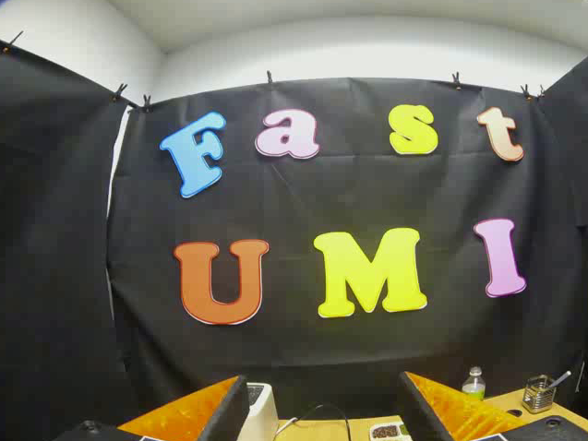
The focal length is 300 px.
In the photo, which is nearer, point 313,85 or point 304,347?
point 304,347

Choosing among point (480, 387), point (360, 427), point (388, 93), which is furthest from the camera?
point (388, 93)

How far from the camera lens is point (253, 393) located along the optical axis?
627mm

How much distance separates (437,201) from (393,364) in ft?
2.085

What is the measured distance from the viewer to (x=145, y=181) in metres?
1.060

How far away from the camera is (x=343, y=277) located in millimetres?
897

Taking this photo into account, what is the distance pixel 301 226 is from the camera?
0.961 meters

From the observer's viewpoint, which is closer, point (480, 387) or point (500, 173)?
point (480, 387)

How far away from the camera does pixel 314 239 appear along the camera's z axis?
0.945m

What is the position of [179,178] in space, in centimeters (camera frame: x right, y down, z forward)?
(-43.5, -18.7, 105.4)

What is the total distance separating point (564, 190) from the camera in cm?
78.3

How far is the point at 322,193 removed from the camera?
0.986 m

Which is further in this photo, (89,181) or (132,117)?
(132,117)

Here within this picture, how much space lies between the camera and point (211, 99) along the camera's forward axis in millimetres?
1173

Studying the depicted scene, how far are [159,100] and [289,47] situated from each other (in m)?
0.849

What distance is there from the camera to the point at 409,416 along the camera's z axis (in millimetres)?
100

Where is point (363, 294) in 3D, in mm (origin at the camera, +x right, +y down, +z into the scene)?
(215, 263, 875)

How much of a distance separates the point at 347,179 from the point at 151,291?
0.799m

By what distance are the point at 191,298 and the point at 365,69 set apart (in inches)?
53.05

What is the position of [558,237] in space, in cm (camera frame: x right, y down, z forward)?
(95.2, 3.9, 75.5)

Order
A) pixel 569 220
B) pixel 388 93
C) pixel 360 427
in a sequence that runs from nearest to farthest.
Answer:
1. pixel 360 427
2. pixel 569 220
3. pixel 388 93

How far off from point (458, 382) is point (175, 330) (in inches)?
37.46

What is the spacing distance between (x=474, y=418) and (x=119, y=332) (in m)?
1.078
